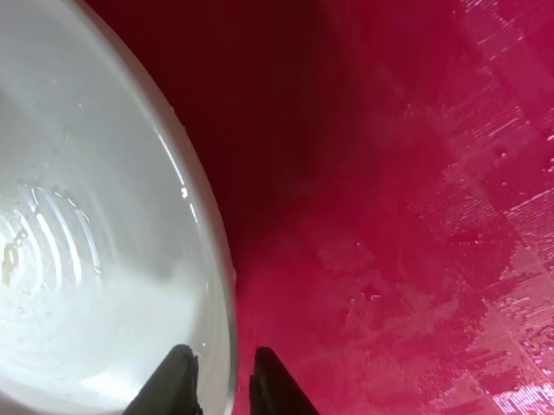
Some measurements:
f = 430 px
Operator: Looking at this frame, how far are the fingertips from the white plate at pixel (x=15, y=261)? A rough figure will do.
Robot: Around 81 millimetres, I'd say.
